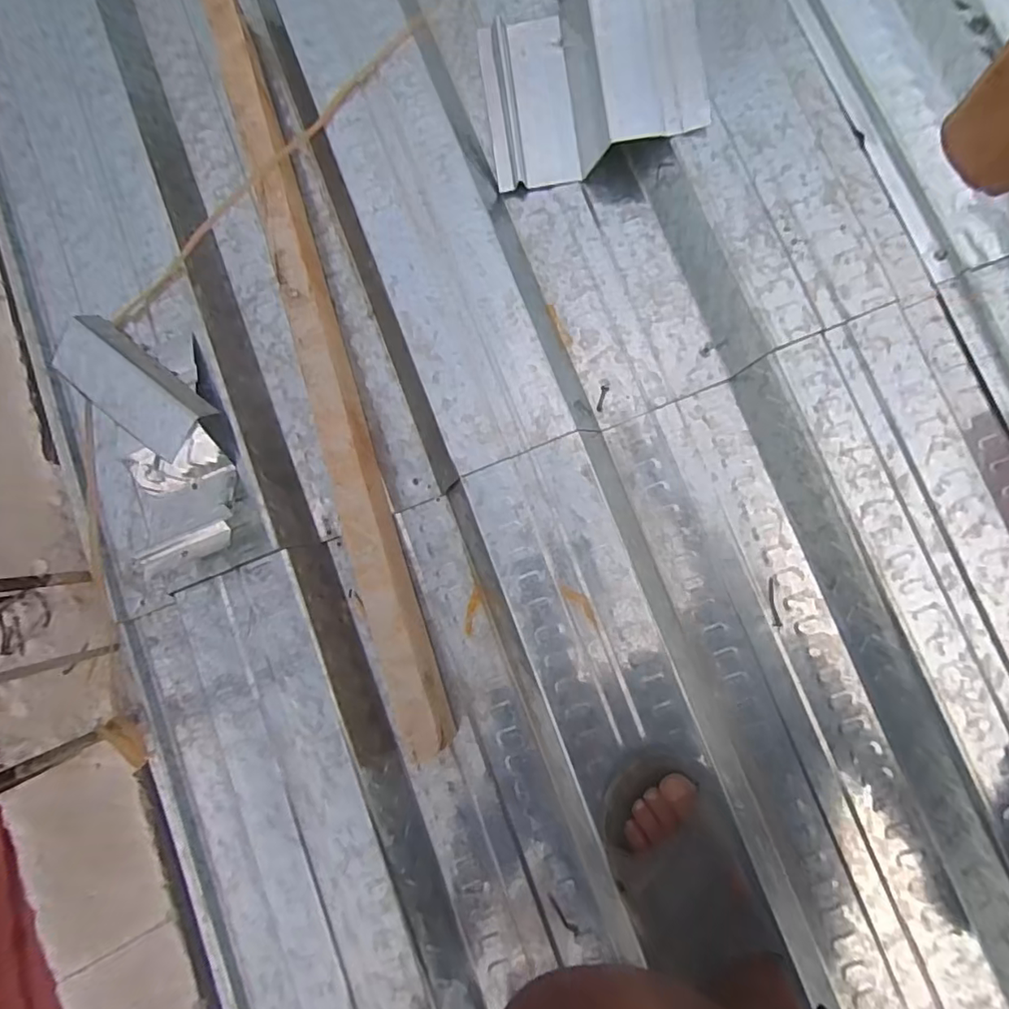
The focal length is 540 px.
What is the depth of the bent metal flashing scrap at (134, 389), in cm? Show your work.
Edges: (63, 332), (189, 435)
True size: about 16.3 cm
Size in pixels = sqrt((189 - 63)^2 + (435 - 332)^2) = 163 px
Depth = focal length * true size / size in pixels = 540 * 16.3 / 163 = 54.0 cm
